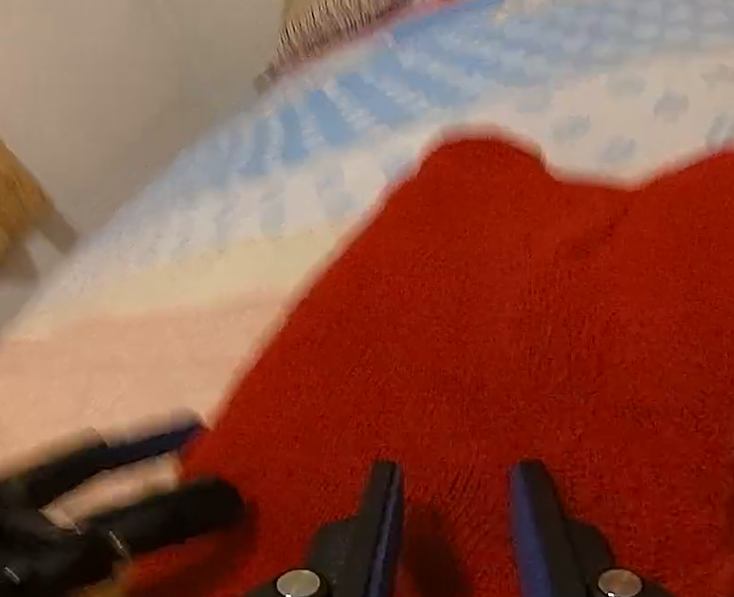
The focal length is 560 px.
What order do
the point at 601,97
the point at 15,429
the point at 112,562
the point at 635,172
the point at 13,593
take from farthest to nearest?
1. the point at 15,429
2. the point at 601,97
3. the point at 635,172
4. the point at 112,562
5. the point at 13,593

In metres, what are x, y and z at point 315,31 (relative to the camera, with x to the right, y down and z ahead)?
(-0.179, -0.813, 1.569)

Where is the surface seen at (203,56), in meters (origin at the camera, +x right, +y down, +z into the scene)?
(-0.753, -1.067, 2.249)

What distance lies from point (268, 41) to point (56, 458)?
7.040ft

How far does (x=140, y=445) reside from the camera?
24.0 cm

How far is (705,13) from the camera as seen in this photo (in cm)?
42.8

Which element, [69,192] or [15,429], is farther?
[69,192]

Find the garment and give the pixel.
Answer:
[536, 342]

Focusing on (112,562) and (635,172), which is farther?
(635,172)

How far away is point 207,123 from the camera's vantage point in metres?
2.365

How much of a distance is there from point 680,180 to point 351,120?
520 mm

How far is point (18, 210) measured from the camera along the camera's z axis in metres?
1.642

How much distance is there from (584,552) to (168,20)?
8.715ft

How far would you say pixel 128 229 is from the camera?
922 mm

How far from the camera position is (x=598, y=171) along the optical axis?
0.953 ft

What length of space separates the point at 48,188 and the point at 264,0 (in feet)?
3.484

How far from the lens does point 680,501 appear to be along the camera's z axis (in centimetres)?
11.1

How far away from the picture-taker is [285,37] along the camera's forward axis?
194.4 centimetres
